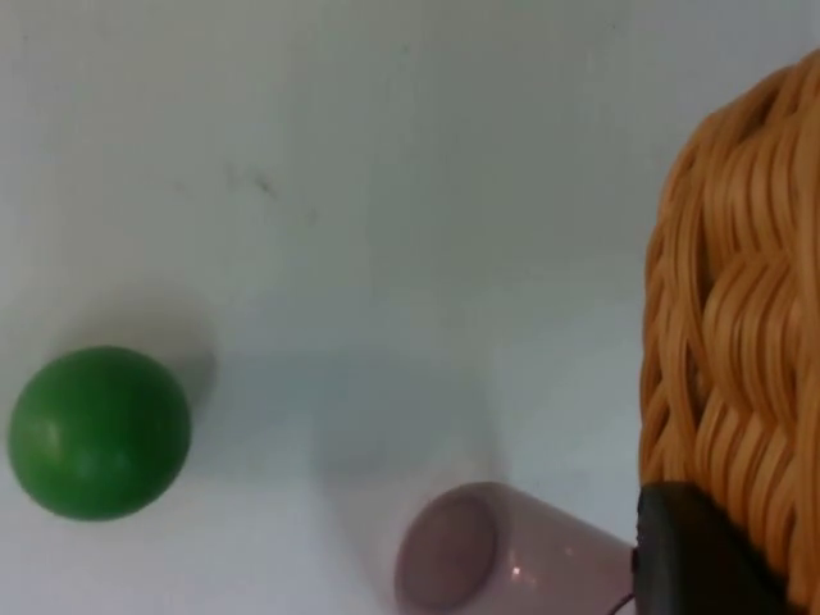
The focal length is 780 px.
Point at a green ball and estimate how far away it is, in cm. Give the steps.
Pixel: (100, 419)
Edge pixels: (99, 347), (99, 519)
Apparent size = 519 - 347 = 172 px
Physical size ≈ 4.1 cm
Depth = focal length * physical size / apparent size = 780 * 4.1 / 172 = 18.6 cm
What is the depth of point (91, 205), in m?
0.213
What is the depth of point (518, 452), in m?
0.296
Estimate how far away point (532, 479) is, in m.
0.301
